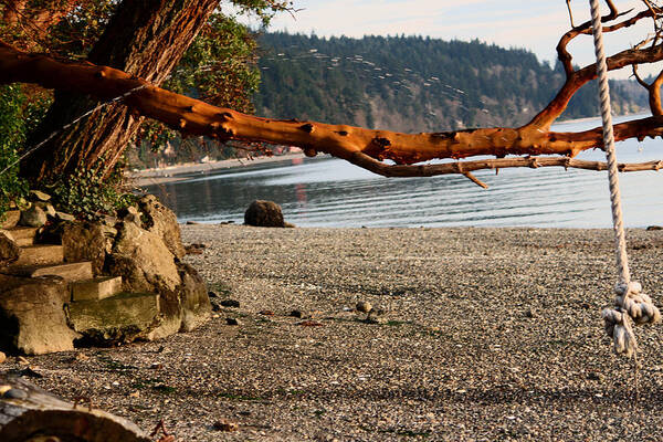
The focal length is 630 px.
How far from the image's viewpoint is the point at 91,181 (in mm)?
8602

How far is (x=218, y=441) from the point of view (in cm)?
473

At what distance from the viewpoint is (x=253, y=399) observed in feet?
19.5

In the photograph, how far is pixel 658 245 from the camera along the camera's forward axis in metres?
18.0

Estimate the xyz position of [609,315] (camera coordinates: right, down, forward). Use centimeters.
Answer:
(149, 51, 341)

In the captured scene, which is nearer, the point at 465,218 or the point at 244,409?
the point at 244,409

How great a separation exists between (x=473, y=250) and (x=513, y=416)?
12.5 metres

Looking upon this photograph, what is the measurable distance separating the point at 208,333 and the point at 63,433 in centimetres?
530

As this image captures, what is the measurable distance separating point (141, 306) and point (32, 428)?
473cm

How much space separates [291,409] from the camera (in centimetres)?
571

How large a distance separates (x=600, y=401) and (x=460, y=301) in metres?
4.41

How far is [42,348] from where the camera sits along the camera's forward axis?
6613 millimetres

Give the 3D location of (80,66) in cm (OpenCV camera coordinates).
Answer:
(-227, -139, 574)

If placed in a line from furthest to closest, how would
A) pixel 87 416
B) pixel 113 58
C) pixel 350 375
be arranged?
pixel 113 58
pixel 350 375
pixel 87 416

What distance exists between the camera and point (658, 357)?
24.4 feet

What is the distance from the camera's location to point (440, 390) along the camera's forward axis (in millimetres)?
6398

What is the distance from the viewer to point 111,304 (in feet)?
23.7

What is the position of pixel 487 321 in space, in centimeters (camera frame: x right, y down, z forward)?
(227, 145, 923)

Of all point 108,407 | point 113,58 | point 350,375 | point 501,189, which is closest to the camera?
point 108,407

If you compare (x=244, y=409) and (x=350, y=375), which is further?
(x=350, y=375)

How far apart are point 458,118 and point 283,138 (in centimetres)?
7567

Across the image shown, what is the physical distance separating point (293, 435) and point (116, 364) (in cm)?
243
